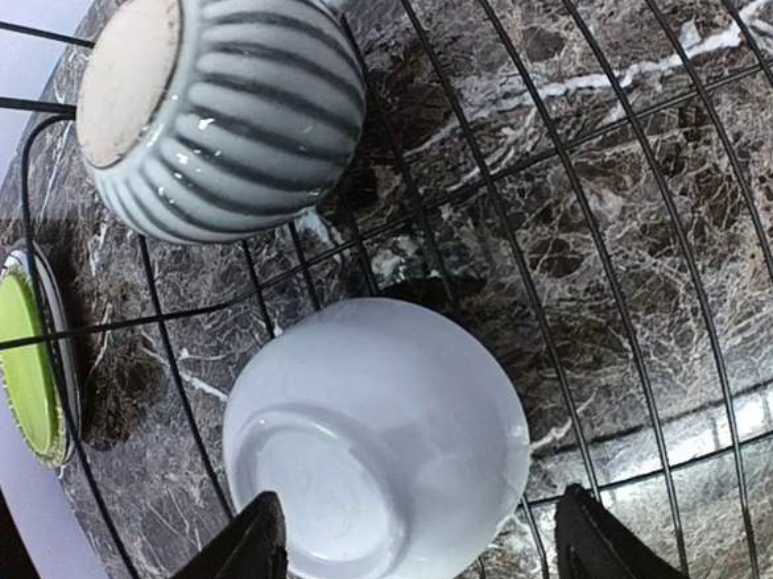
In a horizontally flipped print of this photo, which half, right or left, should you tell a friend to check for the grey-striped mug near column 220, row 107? right
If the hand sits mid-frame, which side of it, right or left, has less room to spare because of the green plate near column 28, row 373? left
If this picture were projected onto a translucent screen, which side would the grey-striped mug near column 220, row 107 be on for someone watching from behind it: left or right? right
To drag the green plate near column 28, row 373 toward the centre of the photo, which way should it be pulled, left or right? right
